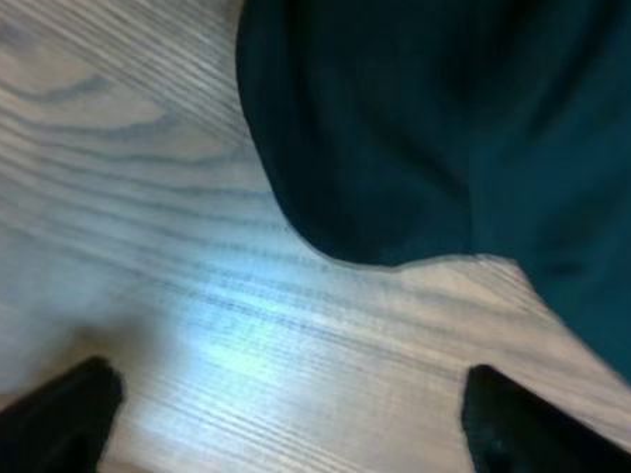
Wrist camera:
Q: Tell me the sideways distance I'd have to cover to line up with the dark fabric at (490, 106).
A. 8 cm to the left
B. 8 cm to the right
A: B.
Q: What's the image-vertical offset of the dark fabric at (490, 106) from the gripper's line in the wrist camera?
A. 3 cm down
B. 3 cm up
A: B.
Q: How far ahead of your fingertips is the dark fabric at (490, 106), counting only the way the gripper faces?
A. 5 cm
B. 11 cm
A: B.
